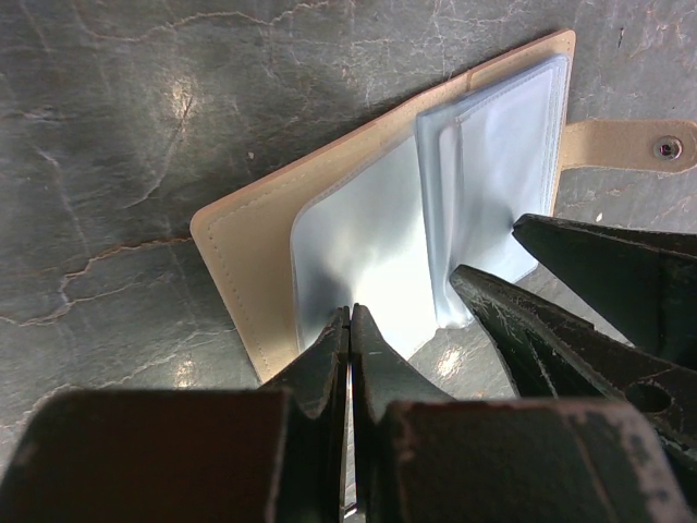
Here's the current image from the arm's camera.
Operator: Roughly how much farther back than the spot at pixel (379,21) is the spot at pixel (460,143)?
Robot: 0.027 m, approximately.
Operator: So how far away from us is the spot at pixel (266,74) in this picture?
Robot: It's about 0.103 m away.
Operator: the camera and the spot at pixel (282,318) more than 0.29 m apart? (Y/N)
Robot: N
